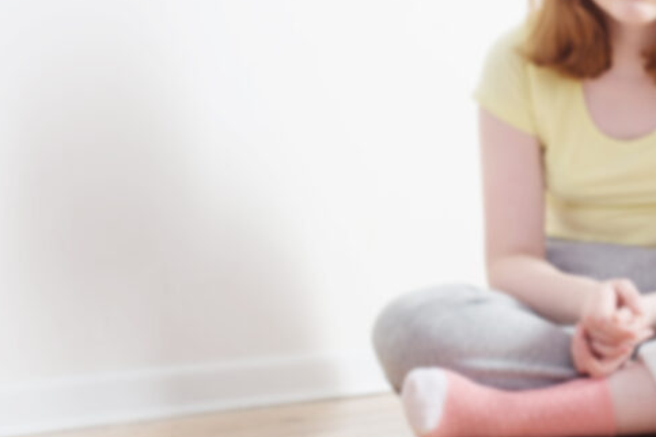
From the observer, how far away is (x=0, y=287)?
1656 mm

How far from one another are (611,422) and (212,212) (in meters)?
0.60

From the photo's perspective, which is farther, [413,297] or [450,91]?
[450,91]

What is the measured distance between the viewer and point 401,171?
2049mm

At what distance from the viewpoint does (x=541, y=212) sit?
172 centimetres

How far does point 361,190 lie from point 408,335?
1.44 ft

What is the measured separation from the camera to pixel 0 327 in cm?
166

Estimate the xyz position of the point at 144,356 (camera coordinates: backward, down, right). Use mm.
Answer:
(-1788, 164, -217)

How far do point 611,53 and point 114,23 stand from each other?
1.93ft

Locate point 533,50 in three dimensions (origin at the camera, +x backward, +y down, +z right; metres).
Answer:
(-1.74, -0.20, 0.24)

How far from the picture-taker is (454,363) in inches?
61.4

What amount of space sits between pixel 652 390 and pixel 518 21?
841 millimetres

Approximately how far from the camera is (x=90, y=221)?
174 centimetres

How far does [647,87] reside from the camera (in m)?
1.73

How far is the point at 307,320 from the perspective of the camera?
1.94 metres

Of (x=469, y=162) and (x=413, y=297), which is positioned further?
(x=469, y=162)

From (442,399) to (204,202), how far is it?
493 mm

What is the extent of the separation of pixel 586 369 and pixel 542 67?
0.40 m

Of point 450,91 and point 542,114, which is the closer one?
point 542,114

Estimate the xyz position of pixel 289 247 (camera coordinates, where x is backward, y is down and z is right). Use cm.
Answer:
(-192, 4, -5)

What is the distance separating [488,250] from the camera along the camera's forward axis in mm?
1725
